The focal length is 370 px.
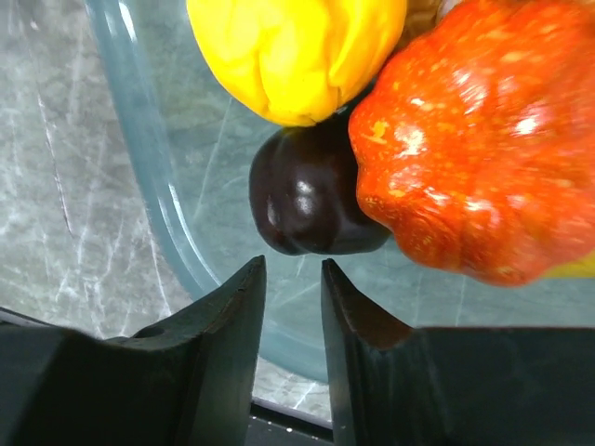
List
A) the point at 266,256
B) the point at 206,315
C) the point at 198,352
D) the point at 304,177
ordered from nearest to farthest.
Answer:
the point at 198,352, the point at 206,315, the point at 304,177, the point at 266,256

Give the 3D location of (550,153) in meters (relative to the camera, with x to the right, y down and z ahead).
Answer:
(0.059, -0.016, 0.086)

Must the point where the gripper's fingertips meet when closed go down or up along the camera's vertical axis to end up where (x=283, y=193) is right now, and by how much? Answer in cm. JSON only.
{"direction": "up", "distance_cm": 2.9}

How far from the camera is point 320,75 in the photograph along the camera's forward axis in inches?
4.18

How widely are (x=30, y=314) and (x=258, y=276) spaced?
346 millimetres

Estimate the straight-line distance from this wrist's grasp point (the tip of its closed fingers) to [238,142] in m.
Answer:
0.093

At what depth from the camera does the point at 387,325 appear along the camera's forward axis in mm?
80

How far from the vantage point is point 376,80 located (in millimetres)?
116

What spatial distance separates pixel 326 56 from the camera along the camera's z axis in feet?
0.336

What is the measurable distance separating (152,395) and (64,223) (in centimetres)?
29.1

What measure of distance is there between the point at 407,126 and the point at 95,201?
9.62 inches

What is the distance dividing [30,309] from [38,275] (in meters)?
0.053

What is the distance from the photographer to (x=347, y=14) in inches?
3.86

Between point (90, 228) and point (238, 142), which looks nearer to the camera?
point (238, 142)

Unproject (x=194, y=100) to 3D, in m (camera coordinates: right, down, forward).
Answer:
(-0.063, -0.069, 0.208)

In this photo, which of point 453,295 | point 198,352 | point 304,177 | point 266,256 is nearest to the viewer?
point 198,352

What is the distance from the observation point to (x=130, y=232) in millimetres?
265

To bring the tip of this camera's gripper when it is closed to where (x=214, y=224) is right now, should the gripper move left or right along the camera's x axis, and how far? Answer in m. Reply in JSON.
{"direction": "left", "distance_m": 0.053}

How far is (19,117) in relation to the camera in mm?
258

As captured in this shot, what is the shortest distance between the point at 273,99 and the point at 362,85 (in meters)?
0.028

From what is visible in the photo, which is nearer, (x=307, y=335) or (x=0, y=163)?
(x=307, y=335)

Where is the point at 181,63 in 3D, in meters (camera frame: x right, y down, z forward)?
(-0.069, -0.088, 0.202)

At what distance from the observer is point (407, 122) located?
10.1cm

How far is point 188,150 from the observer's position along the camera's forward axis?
0.222 meters

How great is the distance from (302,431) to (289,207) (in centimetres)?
21.9

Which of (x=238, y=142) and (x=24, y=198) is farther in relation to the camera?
(x=24, y=198)

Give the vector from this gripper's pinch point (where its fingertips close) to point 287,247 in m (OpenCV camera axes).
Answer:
(-0.002, -0.007, 0.009)
